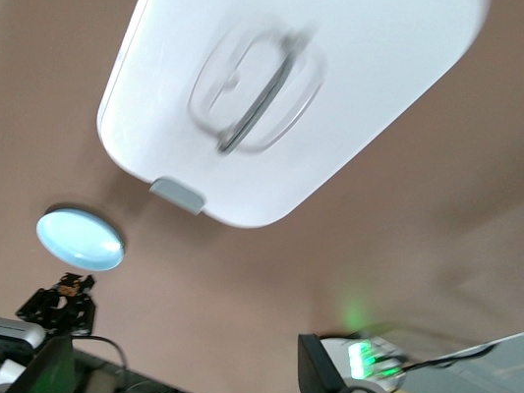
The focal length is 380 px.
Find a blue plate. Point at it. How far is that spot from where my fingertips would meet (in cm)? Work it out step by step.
Where the fingertips would meet: at (186, 342), depth ≈ 16.4 cm
Blue plate: at (73, 234), depth ≈ 80.7 cm
Forward = object depth − fingertip depth = 80.7 − 16.4 = 64.3 cm
Right of the fingertips ≈ -28.3 cm
Down from the fingertips ≈ 0.5 cm
Total distance = √(forward² + right² + down²) = √(64.3² + (-28.3)² + 0.5²) = 70.3 cm
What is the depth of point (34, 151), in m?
0.661
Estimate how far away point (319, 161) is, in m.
0.380
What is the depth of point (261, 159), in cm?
39.2
